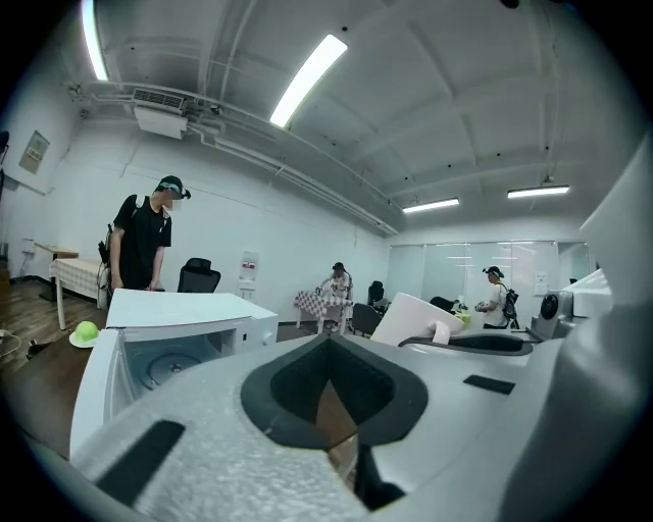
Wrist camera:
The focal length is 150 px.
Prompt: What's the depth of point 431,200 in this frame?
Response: 371.7 cm

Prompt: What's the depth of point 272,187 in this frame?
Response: 267.7 cm

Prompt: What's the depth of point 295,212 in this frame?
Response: 296.8 cm

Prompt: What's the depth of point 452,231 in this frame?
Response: 329.1 cm

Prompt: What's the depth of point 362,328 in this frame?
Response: 205.1 cm

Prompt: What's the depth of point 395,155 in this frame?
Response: 265.7 cm

